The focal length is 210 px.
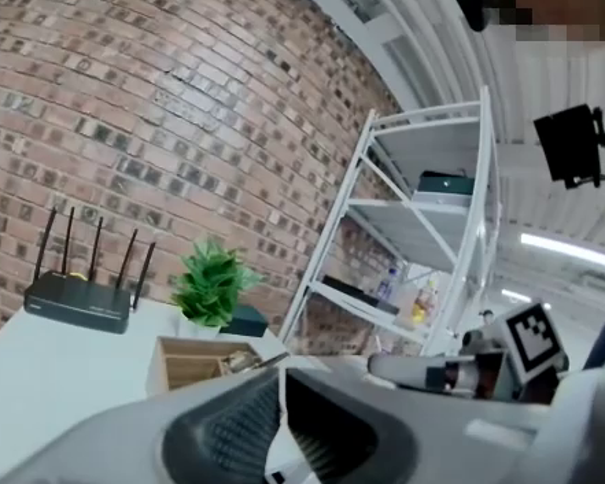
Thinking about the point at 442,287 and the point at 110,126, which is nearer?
the point at 110,126

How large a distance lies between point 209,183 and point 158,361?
574 millimetres

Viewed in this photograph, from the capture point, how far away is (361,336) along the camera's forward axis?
1.423 metres

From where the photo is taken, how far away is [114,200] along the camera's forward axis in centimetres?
46.7

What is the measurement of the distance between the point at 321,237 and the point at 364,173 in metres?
0.473

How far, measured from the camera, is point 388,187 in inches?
50.89

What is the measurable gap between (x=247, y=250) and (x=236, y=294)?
0.332m

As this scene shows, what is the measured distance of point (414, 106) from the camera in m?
1.412

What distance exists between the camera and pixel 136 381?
245mm

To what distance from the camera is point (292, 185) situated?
0.856 m

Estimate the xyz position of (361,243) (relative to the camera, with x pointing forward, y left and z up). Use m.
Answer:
(1.208, -0.344, -0.005)

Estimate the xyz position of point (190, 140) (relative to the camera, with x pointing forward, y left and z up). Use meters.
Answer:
(0.584, 0.351, 0.339)

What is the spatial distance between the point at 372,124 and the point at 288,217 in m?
0.675

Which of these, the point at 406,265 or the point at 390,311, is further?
the point at 406,265

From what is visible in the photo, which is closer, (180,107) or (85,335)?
(85,335)

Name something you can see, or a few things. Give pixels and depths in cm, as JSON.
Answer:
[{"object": "container", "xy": [191, 361], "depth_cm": 25.4}]

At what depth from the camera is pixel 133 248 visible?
20.48 inches

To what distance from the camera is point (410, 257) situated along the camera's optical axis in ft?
4.716
